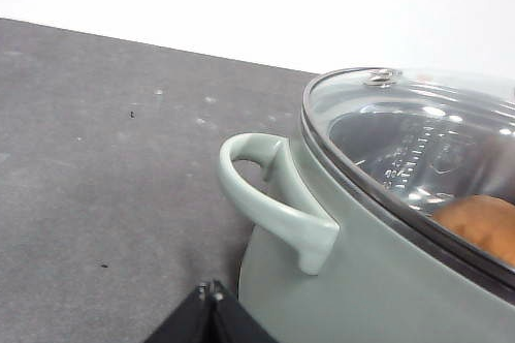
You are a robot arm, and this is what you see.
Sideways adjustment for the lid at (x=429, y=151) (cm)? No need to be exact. 15 centimetres to the right.
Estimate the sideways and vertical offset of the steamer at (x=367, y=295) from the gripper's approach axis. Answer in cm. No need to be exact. 6 centimetres to the right and 3 centimetres down.
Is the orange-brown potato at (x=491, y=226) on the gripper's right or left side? Right.
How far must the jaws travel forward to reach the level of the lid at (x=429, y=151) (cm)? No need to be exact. Approx. 19 centimetres.
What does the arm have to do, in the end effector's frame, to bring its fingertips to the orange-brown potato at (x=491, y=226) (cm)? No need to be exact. 14 centimetres to the right, 2 centimetres down and 10 centimetres forward.
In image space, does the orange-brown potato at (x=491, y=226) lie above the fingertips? Yes.
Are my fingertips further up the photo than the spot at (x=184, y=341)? Yes.
